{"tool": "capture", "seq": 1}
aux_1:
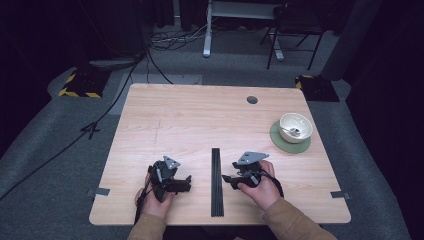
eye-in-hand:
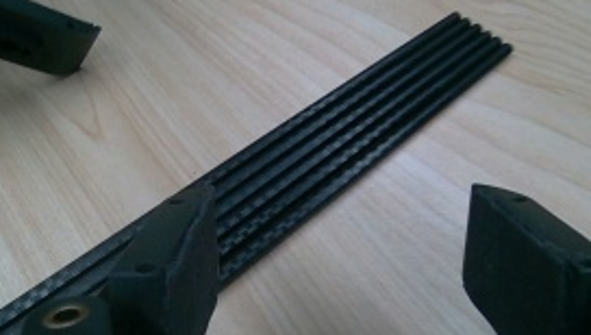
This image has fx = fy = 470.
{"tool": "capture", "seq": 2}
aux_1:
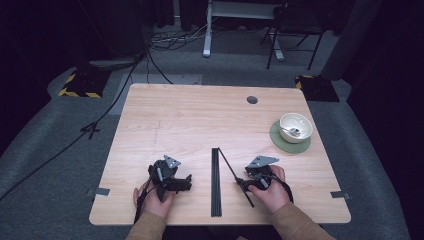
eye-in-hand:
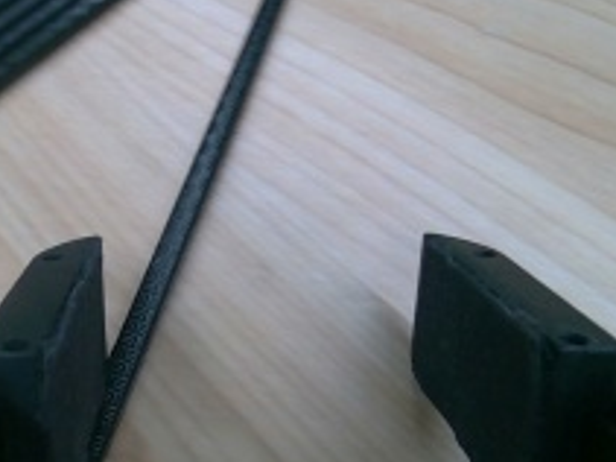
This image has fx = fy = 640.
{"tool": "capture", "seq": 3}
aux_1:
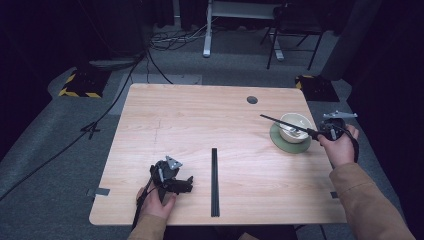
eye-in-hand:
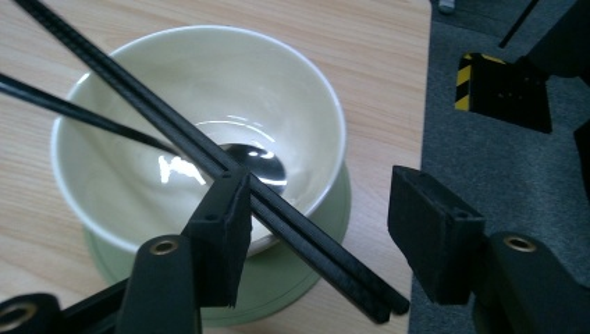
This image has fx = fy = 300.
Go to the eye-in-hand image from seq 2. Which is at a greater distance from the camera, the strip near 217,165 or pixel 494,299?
the strip near 217,165

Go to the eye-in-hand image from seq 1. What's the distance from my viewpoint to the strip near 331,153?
about 15.5 cm

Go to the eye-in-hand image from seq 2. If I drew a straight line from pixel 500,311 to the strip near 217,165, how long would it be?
about 6.6 cm

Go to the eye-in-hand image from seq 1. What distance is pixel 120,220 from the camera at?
about 15.0 cm

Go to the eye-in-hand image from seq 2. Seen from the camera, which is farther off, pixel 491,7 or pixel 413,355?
pixel 491,7

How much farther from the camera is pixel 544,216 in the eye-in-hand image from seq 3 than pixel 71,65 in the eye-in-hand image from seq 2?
81.9 cm

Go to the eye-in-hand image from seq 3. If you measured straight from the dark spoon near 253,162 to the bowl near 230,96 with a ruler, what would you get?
about 4.4 cm

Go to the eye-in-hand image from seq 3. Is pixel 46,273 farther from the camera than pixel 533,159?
no

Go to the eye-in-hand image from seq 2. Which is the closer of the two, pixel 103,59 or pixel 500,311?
pixel 500,311

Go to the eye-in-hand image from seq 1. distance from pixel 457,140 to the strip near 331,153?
about 4.3 cm

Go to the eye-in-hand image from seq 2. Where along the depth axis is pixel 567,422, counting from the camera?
about 7.0 cm

